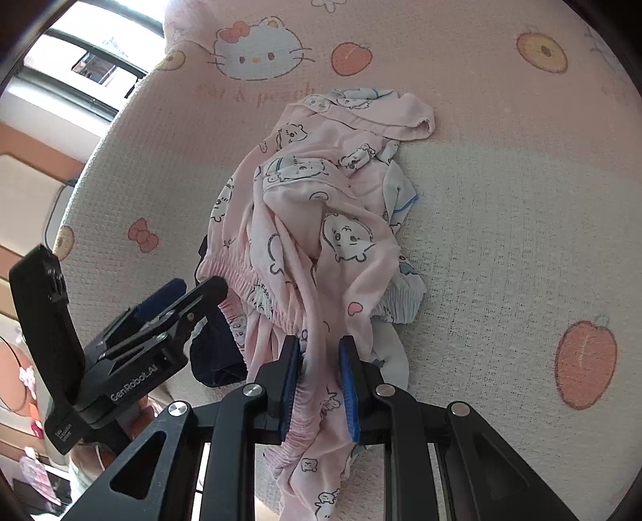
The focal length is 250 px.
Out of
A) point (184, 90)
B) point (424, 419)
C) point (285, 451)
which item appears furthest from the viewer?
point (184, 90)

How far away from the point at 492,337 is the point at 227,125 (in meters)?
0.384

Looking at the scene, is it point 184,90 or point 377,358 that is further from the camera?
point 184,90

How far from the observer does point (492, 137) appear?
143 mm

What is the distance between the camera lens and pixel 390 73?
19.8cm

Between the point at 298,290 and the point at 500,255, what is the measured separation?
127mm

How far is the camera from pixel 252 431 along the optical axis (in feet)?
0.207

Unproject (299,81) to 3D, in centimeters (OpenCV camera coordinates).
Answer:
(-3.0, -26.3, 25.7)

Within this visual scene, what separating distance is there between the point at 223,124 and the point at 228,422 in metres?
0.361

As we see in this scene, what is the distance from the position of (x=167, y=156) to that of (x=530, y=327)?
386mm

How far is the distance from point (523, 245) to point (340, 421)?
15.3 centimetres

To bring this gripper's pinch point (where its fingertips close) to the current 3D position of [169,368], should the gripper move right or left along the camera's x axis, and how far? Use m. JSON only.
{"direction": "left", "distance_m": 0.084}

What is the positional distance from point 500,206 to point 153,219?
0.335m

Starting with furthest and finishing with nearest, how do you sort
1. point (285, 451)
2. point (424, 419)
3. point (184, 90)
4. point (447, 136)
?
1. point (184, 90)
2. point (447, 136)
3. point (285, 451)
4. point (424, 419)

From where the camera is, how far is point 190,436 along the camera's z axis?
5.7 centimetres

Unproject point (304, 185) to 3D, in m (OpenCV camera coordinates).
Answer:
(-0.009, -0.048, 0.123)

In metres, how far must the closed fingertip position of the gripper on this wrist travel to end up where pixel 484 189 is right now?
0.154

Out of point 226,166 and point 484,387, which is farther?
point 226,166

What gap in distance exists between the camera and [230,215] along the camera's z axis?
14.8cm

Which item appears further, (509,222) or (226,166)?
(226,166)

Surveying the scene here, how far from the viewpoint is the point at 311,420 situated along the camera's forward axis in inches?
4.36

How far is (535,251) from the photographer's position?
117 millimetres

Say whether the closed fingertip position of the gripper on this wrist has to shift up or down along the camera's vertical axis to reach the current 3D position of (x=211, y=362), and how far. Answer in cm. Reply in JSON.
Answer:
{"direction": "down", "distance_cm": 3.1}

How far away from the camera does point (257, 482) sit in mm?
182

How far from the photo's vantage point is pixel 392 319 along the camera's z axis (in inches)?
5.32

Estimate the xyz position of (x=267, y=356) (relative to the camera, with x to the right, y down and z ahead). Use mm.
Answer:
(-30, 43, 132)

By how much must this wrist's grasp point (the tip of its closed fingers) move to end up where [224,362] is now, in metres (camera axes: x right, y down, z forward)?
(-0.076, 0.029, 0.048)
